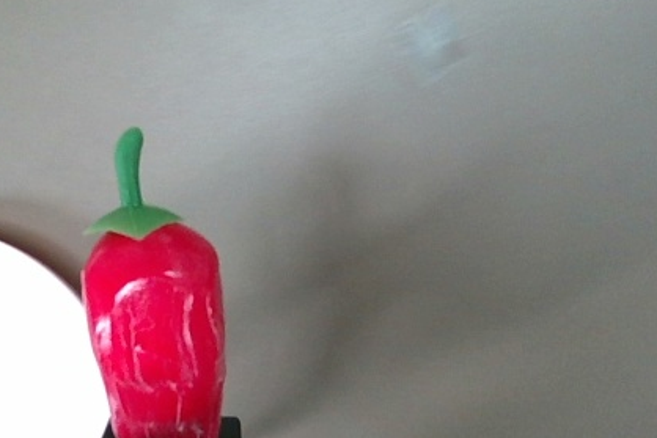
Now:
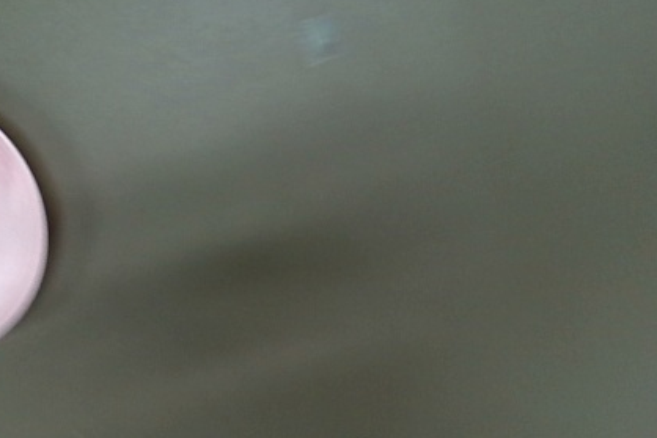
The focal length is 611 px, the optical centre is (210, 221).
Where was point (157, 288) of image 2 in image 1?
[279, 418]
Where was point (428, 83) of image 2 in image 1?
[622, 64]
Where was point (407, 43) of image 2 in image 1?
[574, 12]
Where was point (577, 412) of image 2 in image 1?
out of view
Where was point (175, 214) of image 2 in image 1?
[281, 320]
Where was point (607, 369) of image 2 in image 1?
out of view
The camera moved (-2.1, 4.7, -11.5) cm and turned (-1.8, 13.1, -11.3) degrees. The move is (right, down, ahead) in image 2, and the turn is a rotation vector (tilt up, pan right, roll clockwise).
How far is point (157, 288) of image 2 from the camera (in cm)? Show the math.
Same point in image 1: (279, 418)
Lens distortion: small
Without the rotation = (279, 418) rotated by (1.8, -13.1, 11.3) degrees = (101, 394)
Shift in y = 394 - 288 = 106 px
Pixels from centre = 394 - 221 = 173 px
Depth = (focal length * move down - pixels from centre * move ahead) / shift = (611 * 4.7 - 173 * (-11.5)) / 106 = (2871.7 - (-1989.5)) / 106 = 4861.2 / 106 = 45.9 cm
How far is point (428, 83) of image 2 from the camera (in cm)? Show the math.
Same point in image 1: (622, 64)
Lens distortion: small
Without the rotation = (622, 64) rotated by (1.8, -13.1, 11.3) degrees = (467, 125)
Shift in y = 125 - 83 = 42 px
Pixels from centre = 125 - 221 = -96 px
Depth = (focal length * move down - pixels from centre * move ahead) / shift = (611 * 4.7 - (-96) * (-11.5)) / 42 = (2871.7 - 1104) / 42 = 1767.7 / 42 = 42.1 cm
